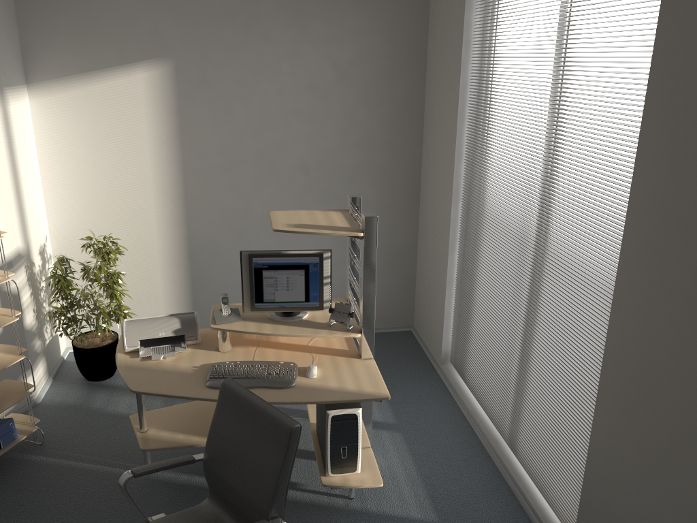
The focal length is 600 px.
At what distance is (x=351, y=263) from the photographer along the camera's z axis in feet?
12.2

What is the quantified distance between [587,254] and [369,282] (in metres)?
1.11

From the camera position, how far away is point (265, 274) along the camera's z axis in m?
3.44

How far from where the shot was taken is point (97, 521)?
3203mm

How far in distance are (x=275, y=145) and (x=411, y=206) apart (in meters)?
1.26

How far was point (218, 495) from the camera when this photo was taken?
2.59 m

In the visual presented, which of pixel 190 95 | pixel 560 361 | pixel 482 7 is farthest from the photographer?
pixel 190 95

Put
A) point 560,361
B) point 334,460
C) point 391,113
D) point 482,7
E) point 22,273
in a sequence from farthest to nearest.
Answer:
1. point 391,113
2. point 22,273
3. point 482,7
4. point 334,460
5. point 560,361

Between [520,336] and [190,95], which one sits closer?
[520,336]

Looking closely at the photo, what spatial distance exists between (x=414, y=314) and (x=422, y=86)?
1997 mm

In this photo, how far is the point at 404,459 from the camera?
147 inches

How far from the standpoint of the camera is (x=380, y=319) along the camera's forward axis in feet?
17.9

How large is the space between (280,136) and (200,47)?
878 millimetres

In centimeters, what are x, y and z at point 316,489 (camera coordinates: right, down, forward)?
(-18, 131, 346)

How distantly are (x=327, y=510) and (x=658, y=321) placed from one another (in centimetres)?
202

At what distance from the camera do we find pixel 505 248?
12.0ft

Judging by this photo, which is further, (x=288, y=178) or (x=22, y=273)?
(x=288, y=178)

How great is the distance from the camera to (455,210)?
14.4 ft

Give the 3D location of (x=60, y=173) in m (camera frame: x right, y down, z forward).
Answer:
(-2.20, -0.67, 4.61)

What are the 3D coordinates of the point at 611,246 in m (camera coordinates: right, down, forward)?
(1.12, -0.07, 2.57)

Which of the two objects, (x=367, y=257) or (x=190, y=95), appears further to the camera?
(x=190, y=95)

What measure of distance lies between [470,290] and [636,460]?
6.55ft

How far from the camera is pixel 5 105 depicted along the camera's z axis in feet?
13.0
